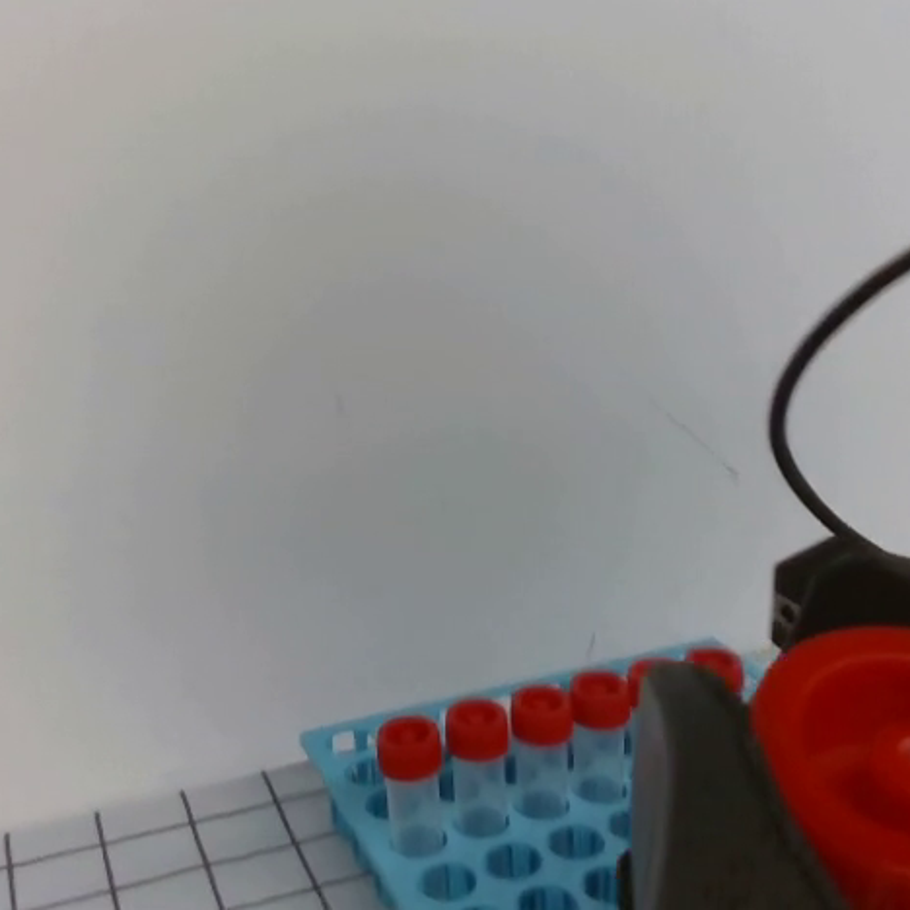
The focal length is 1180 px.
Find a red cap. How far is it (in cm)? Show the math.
Position in the image: (407, 745)
Edges: (378, 748), (440, 748)
Span in pixels = 440 - 378 = 62 px
Physical span ≈ 2.9 cm
Distance = focal length · physical span / span in pixels = 1180 · 2.9 / 62 = 55.2 cm
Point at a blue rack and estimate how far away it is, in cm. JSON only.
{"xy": [545, 862], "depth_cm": 54.4}
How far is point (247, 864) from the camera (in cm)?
64.5
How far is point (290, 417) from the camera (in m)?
0.664
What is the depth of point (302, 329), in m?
0.651
